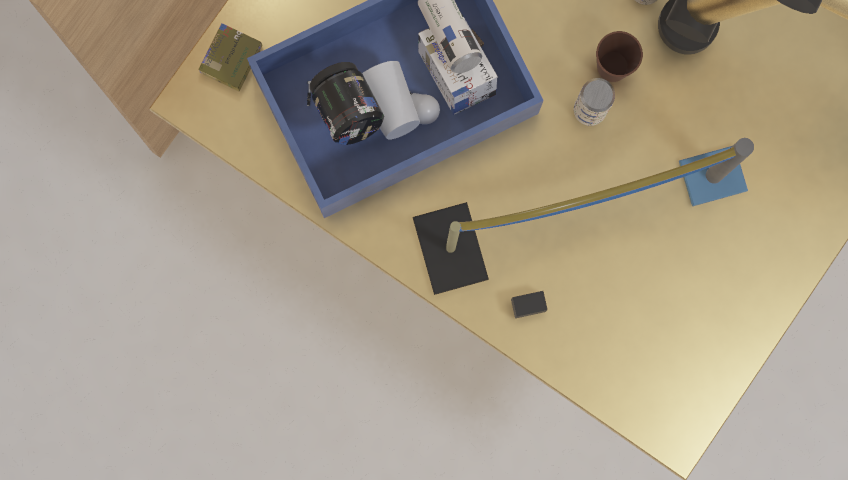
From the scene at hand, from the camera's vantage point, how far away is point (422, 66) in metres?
3.179

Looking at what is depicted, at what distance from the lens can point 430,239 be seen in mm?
3137

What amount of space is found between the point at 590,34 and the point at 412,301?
928 mm

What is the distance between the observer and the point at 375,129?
9.998 feet

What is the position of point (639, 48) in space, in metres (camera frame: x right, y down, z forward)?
(0.335, -0.298, 3.094)

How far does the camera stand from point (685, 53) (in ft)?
10.428

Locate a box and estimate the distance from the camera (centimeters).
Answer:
(229, 57), 315.2 centimeters

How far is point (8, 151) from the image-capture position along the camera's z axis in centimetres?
397.3

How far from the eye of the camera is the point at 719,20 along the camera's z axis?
2.985 meters

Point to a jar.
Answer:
[346,103]

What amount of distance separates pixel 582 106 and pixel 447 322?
975 mm

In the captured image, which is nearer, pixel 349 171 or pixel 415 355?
pixel 349 171

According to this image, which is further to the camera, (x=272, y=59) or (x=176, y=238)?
(x=176, y=238)

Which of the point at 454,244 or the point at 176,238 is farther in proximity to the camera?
the point at 176,238

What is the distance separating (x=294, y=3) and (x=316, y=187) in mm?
339

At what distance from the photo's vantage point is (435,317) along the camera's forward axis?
394.5cm

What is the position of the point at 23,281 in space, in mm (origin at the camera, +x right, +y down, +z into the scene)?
(-794, 82, 3944)

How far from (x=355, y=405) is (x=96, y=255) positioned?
1.950 feet

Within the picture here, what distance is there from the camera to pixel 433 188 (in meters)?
3.161
